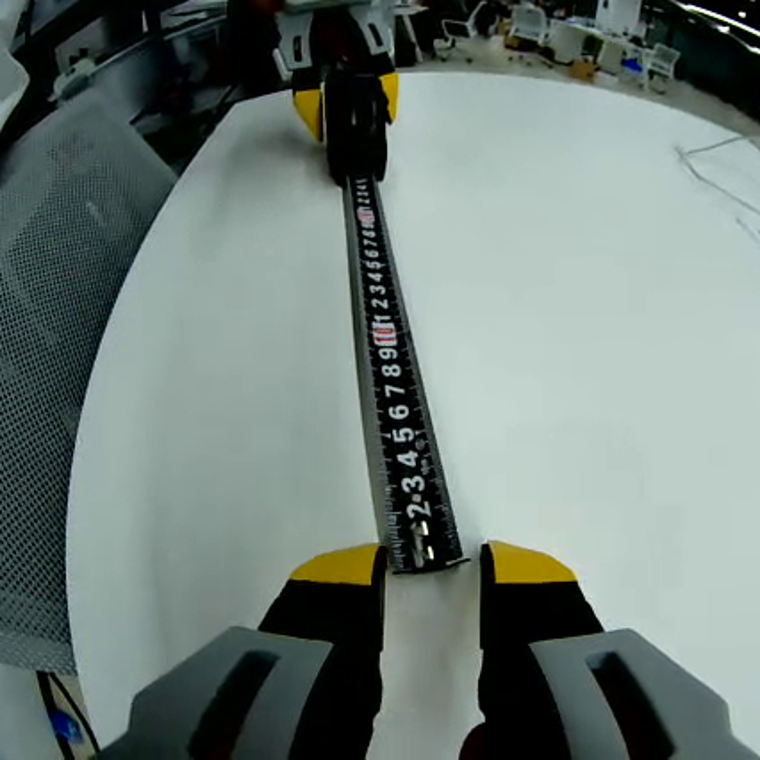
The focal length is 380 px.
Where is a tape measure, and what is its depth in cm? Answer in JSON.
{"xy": [411, 491], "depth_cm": 13.2}
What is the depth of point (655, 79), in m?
2.991
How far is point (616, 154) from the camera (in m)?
0.313
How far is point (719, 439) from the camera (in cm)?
15.2
